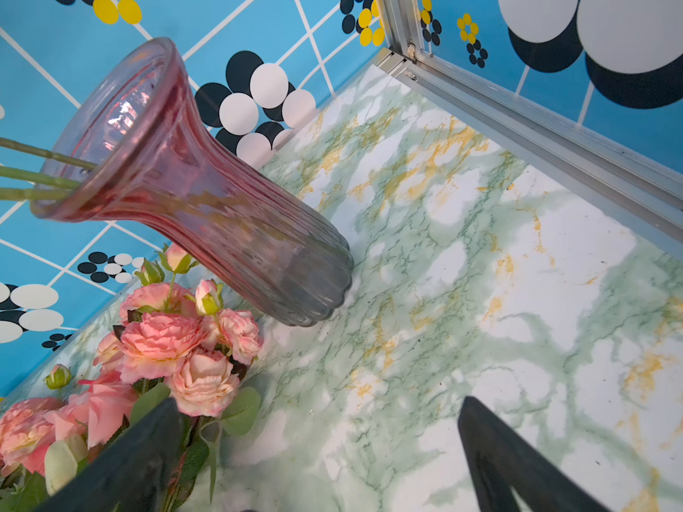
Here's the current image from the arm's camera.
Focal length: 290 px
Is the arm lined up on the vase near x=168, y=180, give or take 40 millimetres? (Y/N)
N.
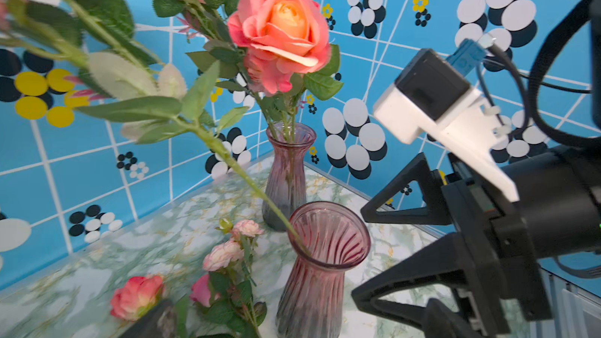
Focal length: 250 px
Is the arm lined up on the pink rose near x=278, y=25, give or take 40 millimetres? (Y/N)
N.
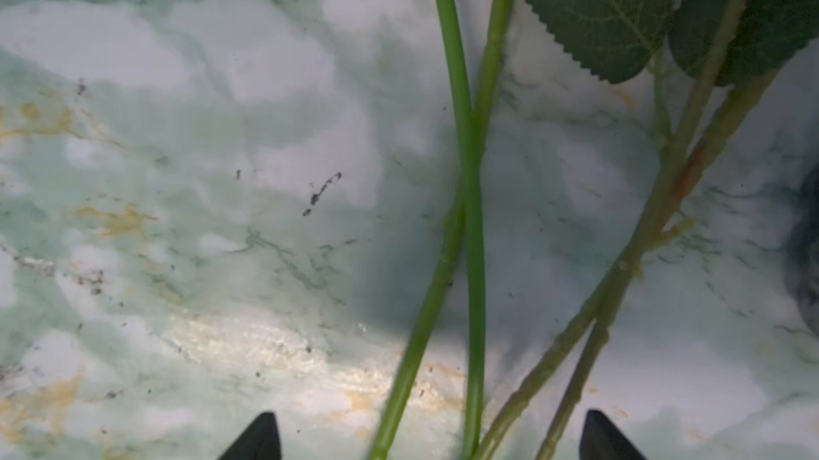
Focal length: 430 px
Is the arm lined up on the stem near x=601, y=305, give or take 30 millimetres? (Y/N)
N.
